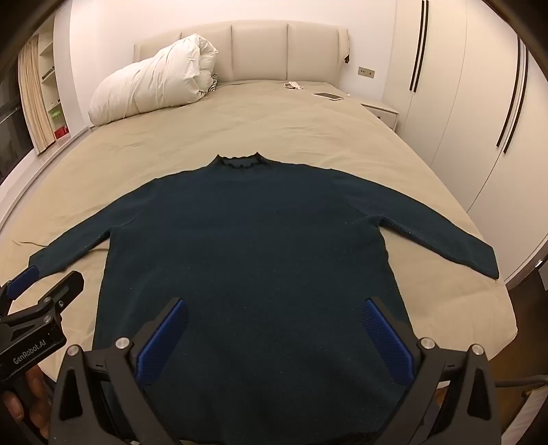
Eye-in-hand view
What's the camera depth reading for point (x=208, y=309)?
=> 9.3 inches
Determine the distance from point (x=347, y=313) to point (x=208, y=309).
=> 6.7 inches
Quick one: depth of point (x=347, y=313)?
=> 9.4 inches
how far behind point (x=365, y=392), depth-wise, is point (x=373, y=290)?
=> 3.6 inches
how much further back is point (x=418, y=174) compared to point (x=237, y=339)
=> 10.8 inches
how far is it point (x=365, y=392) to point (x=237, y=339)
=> 6.2 inches
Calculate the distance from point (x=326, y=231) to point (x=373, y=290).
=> 4.6 inches
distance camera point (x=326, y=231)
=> 12.7 inches
